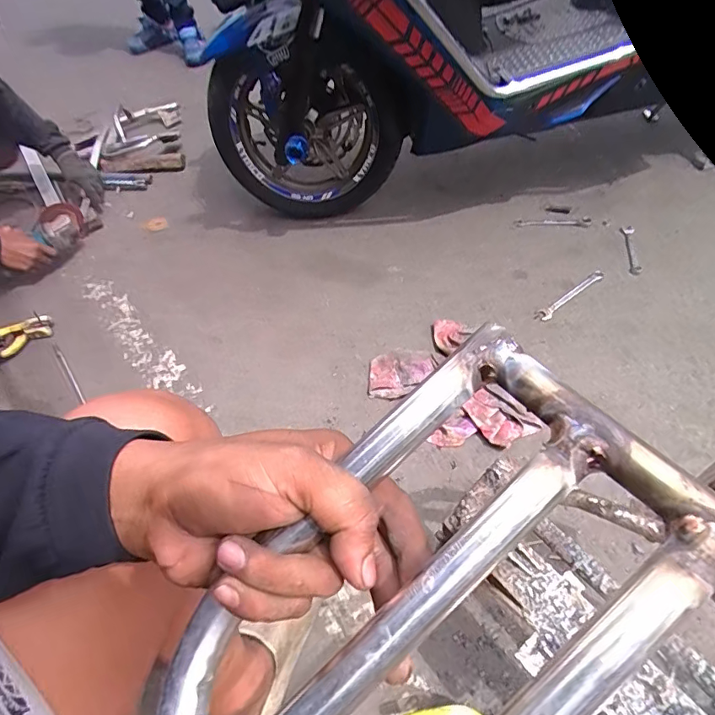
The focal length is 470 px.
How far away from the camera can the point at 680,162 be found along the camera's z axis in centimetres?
133.3

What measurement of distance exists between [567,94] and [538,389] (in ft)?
3.538

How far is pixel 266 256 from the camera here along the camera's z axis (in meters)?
1.267

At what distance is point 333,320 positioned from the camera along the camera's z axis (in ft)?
3.547

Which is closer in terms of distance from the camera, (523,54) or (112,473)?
(112,473)

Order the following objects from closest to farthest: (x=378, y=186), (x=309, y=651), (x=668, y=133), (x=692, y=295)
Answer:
(x=309, y=651) < (x=692, y=295) < (x=378, y=186) < (x=668, y=133)

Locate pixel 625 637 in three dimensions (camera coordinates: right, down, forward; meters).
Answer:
(0.088, 0.092, 0.156)

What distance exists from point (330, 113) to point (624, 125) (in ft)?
3.140

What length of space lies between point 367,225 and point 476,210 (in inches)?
11.95

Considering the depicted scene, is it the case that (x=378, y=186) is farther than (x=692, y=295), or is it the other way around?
(x=378, y=186)

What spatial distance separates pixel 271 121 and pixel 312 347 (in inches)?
25.38

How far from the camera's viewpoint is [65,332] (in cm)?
114.1

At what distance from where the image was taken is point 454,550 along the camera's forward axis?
18.8cm

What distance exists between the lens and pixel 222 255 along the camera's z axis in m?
1.296

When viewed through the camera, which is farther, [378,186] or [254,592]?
[378,186]

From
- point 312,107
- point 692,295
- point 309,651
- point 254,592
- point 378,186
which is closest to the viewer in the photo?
point 254,592

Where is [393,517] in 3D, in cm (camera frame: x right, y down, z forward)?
(1.7, 7.4, 22.0)

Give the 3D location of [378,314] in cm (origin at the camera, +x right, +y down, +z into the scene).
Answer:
(4.7, -9.7, 107.8)

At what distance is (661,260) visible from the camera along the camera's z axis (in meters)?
1.096

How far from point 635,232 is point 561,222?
17.2 cm

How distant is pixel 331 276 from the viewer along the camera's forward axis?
118.4cm

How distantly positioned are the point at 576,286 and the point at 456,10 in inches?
25.72

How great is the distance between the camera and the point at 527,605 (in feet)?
1.528
